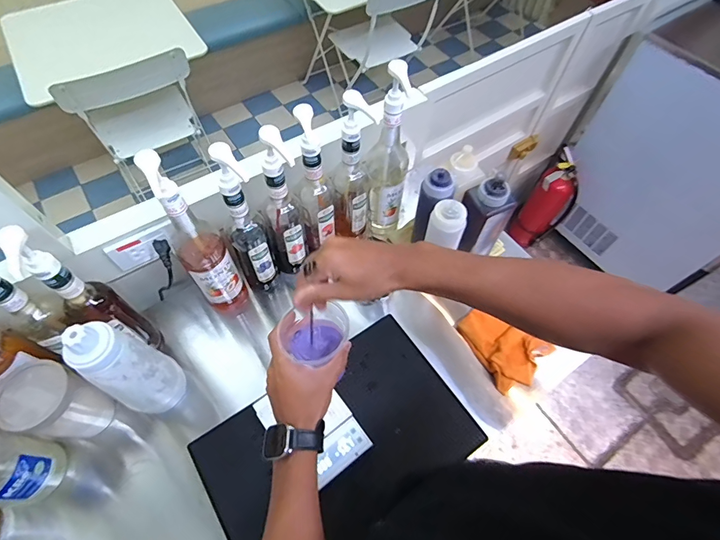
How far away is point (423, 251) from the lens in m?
0.437

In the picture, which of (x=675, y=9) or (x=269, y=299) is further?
(x=675, y=9)

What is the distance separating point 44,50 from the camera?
1404 mm

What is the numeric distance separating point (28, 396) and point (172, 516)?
569 millimetres

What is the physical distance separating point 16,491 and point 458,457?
692mm

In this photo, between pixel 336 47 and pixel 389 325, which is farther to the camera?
pixel 336 47

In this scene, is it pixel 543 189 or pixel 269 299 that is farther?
pixel 543 189

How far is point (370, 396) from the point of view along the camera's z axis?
739mm

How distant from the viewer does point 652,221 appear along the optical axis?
4.561ft

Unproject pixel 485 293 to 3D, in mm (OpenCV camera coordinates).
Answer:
(127, 23, 400)

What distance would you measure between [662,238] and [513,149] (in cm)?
61.9

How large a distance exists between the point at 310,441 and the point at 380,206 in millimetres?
527

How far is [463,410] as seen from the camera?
0.735 metres

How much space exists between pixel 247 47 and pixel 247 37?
0.161 feet

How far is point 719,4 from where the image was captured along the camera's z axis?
3.879 feet

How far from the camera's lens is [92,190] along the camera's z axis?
6.873ft

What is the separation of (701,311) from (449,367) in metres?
1.245

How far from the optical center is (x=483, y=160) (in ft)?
4.909

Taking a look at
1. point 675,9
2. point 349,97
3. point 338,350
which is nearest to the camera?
point 338,350

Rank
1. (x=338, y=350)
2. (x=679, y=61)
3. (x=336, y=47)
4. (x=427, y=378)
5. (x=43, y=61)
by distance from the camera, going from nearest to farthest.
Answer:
(x=338, y=350), (x=427, y=378), (x=679, y=61), (x=43, y=61), (x=336, y=47)

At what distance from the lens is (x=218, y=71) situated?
2.259m

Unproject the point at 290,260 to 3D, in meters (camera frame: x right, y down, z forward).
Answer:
(-0.150, -0.021, 0.851)

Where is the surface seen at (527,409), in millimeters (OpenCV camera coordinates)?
(624, 517, 1467)
